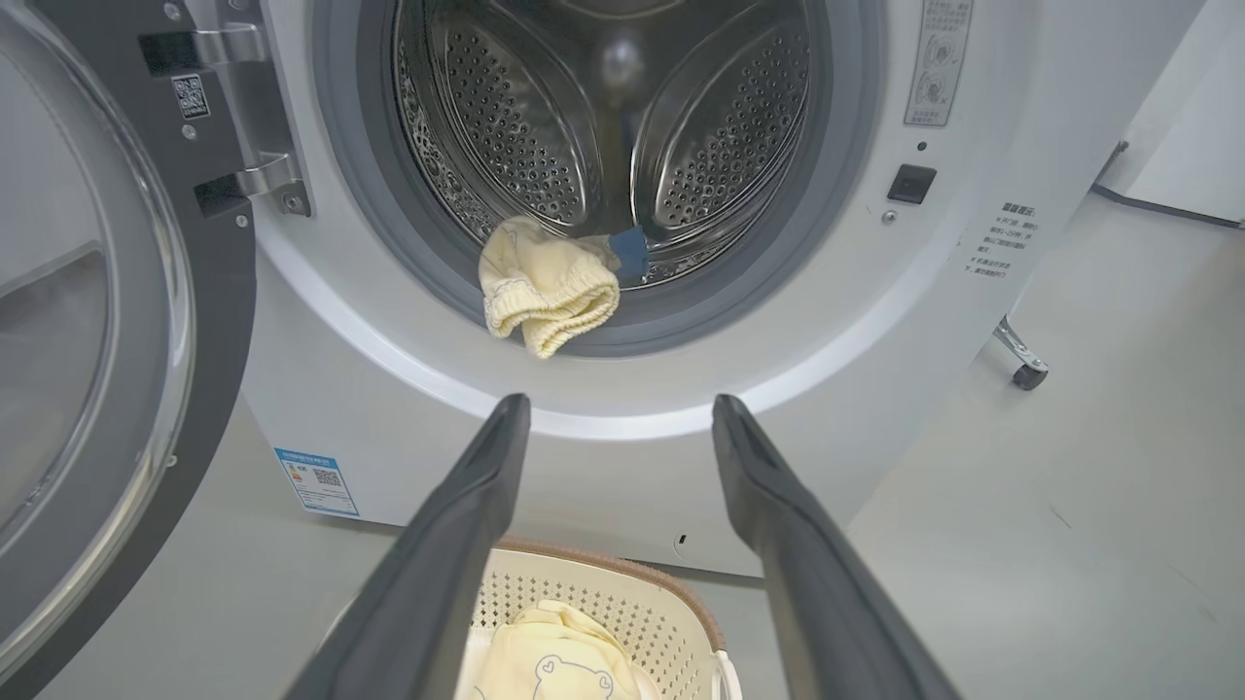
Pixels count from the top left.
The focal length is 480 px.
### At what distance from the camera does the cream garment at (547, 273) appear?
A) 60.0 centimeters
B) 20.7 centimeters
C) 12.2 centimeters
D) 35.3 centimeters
D

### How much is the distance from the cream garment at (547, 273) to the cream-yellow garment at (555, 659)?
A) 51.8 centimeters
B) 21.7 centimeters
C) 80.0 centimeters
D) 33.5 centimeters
D

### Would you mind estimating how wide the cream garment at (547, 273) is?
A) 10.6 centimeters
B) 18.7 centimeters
A

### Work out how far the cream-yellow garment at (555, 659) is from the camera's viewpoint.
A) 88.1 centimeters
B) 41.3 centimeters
B

